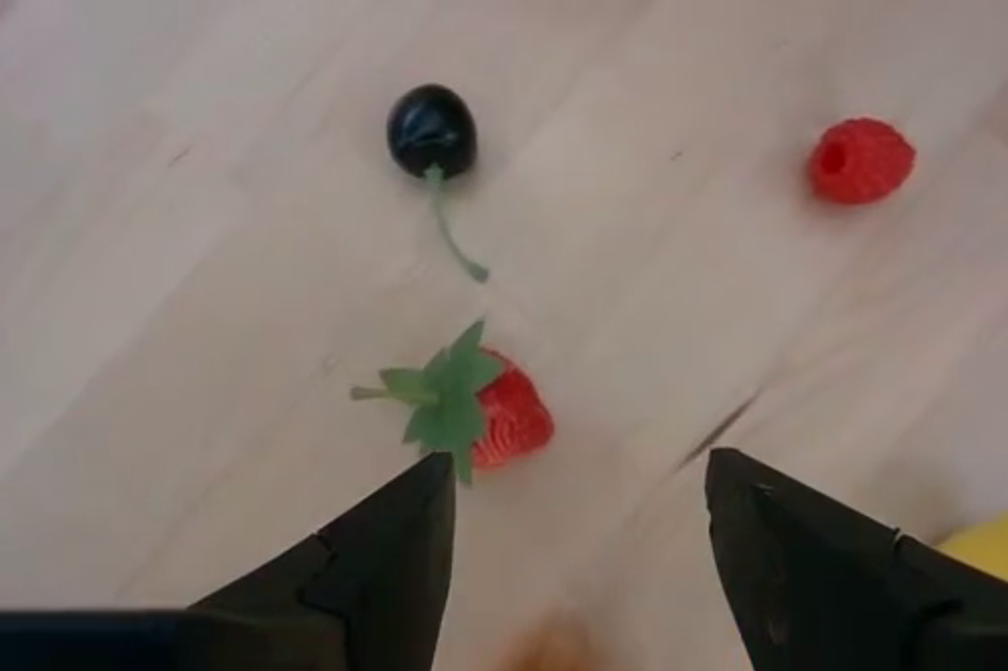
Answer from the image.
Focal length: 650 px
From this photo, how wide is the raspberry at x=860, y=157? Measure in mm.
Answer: Best guess: 28mm.
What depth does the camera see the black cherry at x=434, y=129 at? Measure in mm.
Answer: Depth: 169mm.
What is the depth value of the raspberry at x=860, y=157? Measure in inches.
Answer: About 6.8in from the camera.
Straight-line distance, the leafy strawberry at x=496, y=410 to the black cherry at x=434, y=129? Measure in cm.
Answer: About 7.5cm.
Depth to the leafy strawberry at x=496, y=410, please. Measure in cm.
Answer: Its depth is about 16.1cm.
